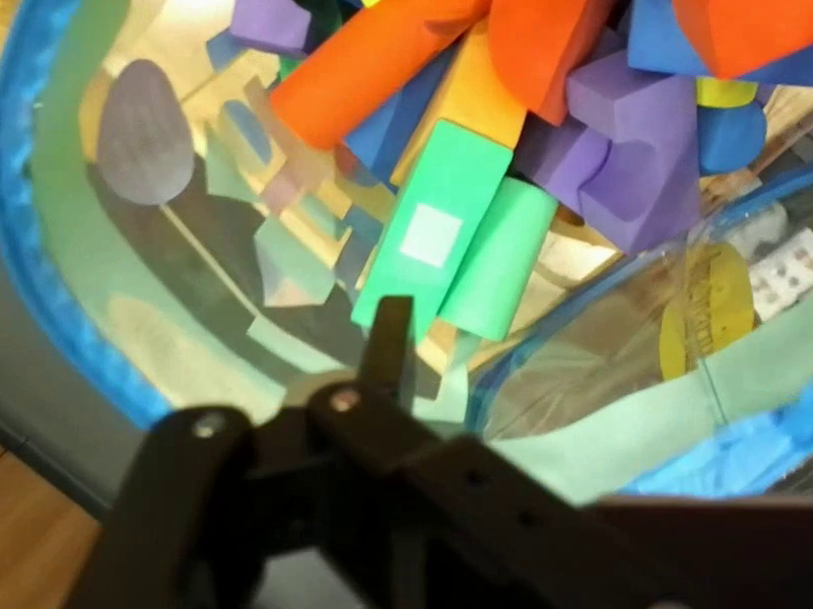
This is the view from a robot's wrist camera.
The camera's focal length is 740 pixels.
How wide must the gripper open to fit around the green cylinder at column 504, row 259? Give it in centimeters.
3.4 centimetres

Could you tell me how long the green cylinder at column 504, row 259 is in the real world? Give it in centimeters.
7.8 centimetres

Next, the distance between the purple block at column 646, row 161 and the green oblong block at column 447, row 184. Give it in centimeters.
8.9 centimetres

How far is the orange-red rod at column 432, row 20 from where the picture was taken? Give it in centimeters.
32.4 centimetres

